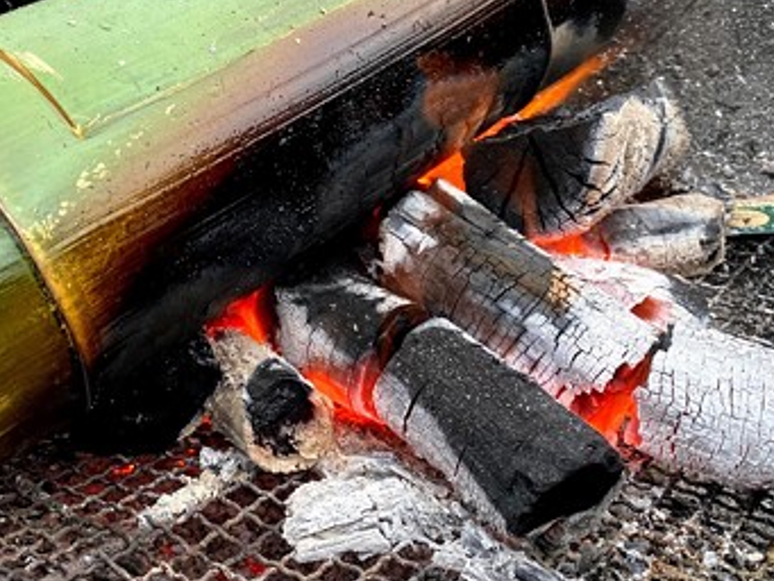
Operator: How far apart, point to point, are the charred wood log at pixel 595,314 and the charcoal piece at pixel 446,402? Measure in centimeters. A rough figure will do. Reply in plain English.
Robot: I'd say 6 cm.
